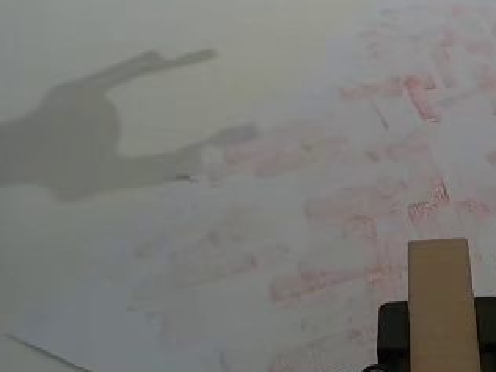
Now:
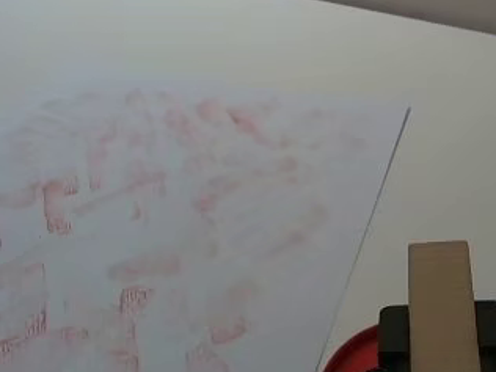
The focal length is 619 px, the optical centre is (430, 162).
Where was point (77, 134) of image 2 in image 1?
[420, 38]
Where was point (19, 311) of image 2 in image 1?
[420, 182]
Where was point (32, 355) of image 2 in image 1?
[443, 220]
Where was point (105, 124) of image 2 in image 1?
[442, 31]
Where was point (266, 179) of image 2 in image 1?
out of view
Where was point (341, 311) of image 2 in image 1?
out of view
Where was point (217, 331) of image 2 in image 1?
out of view
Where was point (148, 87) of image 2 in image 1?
[469, 1]
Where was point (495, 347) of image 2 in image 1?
on the gripper
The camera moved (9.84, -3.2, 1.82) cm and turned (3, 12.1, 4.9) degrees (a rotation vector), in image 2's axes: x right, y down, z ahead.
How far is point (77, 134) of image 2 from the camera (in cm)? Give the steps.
In image 1: (420, 38)
Lens distortion: small
Corrected for the turn = (420, 38) rotated by (-3, -12.1, -4.9) degrees = (278, 76)
Disparity in x = 278 - 77 = 201 px
Pixels from centre = 278 - 430 = -152 px
Depth = (focal length * move right - pixels from centre * move ahead) / disparity = (619 * 9.84 - (-152) * 1.82) / 201 = (6090.96 - (-276.64)) / 201 = 6367.6 / 201 = 31.7 cm
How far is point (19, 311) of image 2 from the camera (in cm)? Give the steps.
In image 1: (420, 182)
Lens distortion: too large to triangulate
Estimated depth: about 23.0 cm
